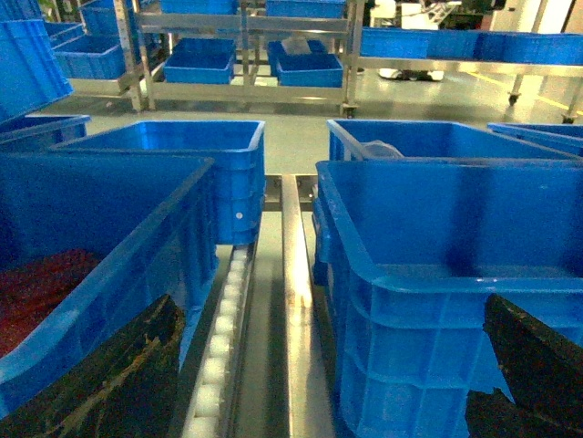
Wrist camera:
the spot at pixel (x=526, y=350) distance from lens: 8.4 centimeters
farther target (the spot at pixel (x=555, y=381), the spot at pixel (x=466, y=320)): the spot at pixel (x=466, y=320)
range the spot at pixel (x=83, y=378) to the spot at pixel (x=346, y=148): 63.0 centimeters
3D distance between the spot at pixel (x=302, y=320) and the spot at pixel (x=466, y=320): 25.6 centimeters
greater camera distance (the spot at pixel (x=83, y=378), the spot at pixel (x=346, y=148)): the spot at pixel (x=346, y=148)
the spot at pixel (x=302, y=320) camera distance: 45.1 centimeters
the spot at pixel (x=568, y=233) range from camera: 55.7 centimeters
